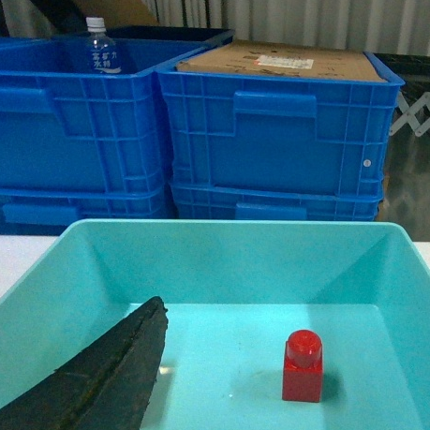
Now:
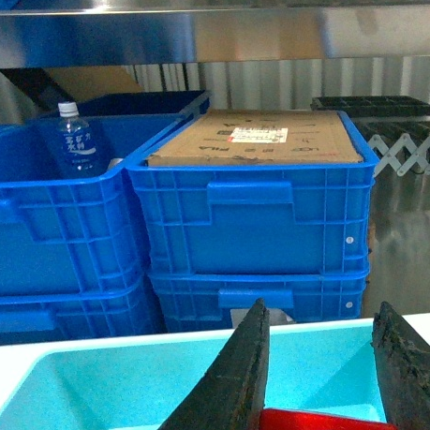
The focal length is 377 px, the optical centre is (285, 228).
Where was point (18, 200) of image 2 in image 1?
[52, 91]
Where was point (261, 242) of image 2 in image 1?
[281, 158]
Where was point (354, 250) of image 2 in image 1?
[370, 174]
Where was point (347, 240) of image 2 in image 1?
[364, 162]
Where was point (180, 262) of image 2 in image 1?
[201, 173]
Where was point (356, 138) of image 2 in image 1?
[381, 68]
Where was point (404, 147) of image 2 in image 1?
[425, 107]
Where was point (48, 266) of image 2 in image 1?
[76, 162]
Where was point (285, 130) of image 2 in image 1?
[310, 61]
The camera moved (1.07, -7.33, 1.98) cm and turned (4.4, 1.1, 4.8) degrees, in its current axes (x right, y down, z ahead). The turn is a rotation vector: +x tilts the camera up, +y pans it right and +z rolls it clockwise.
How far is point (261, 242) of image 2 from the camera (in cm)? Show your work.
Same point in image 1: (281, 158)
Lens distortion: small
Corrected for the turn = (281, 158) rotated by (-4.4, -1.1, -4.8) degrees = (269, 188)
Shift in y = 188 - 242 = -54 px
Pixels from centre = 188 - 228 = -40 px
Depth = (focal length · move down - pixels from centre · move ahead) / shift = (377 · (-7.33) - (-40) · 1.98) / (-54) = (-2763.41 - (-79.2)) / (-54) = -2684.21 / (-54) = 49.7 cm
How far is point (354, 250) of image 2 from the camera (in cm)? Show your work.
Same point in image 1: (370, 174)
Lens distortion: small
Corrected for the turn = (370, 174) rotated by (-4.4, -1.1, -4.8) degrees = (358, 197)
Shift in y = 197 - 250 = -53 px
Pixels from centre = 197 - 228 = -31 px
Depth = (focal length · move down - pixels from centre · move ahead) / shift = (377 · (-7.33) - (-31) · 1.98) / (-53) = (-2763.41 - (-61.38)) / (-53) = -2702.03 / (-53) = 51.0 cm
